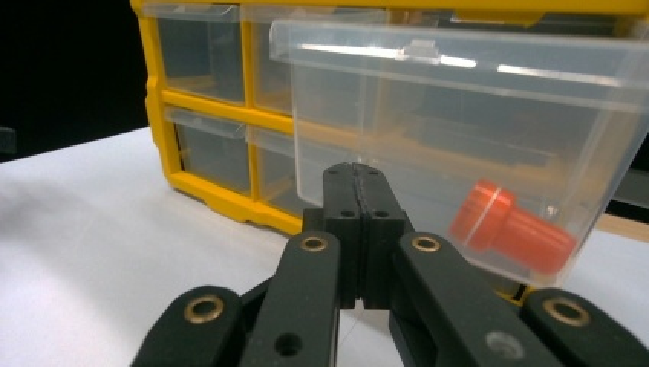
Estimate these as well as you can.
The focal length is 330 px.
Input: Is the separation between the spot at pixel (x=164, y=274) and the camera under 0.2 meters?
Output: No
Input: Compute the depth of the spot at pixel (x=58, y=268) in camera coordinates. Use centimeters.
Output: About 27.6 centimeters
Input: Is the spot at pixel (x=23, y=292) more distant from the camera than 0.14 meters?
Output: Yes
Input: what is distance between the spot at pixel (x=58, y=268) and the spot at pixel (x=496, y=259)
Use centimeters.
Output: About 32.7 centimeters
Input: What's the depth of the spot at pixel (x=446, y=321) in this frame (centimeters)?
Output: About 5.3 centimeters
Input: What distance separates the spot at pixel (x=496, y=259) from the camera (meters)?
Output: About 0.124 meters
